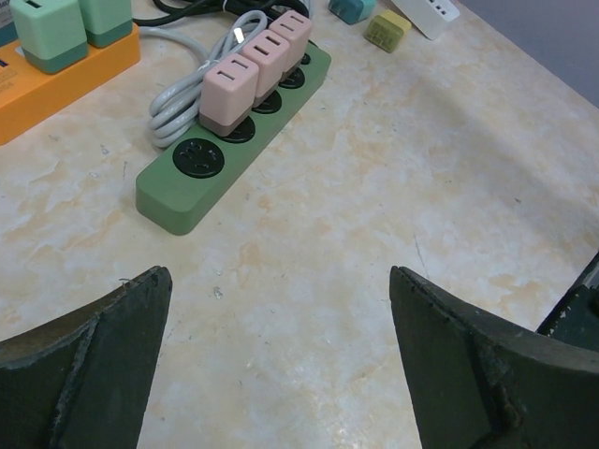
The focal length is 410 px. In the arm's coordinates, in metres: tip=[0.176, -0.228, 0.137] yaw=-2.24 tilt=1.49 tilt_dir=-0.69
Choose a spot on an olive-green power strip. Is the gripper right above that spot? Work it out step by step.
Olive-green power strip: pixel (182, 182)
Where the gripper would land: (230, 370)
Offset right in the picture ≈ -0.045 m
Offset up in the picture ≈ 0.113 m
Picture right, in the arm's axes = (cos(yaw), sin(yaw)) = (cos(-2.24), sin(-2.24)) = (-0.620, -0.784)
Picture up, in the arm's axes = (-sin(yaw), cos(yaw)) = (0.784, -0.620)
Move = offset right × picture right + offset up × picture up = -0.045 × (-0.620, -0.784) + 0.113 × (0.784, -0.620) = (0.116, -0.035) m
New position = tip + move = (0.176, -0.228) + (0.116, -0.035) = (0.292, -0.263) m
Distance to move = √(0.116² + (-0.035)²) = 0.121 m
Lined up (within 0.02 m)? 0.121 ≥ 0.02, so no
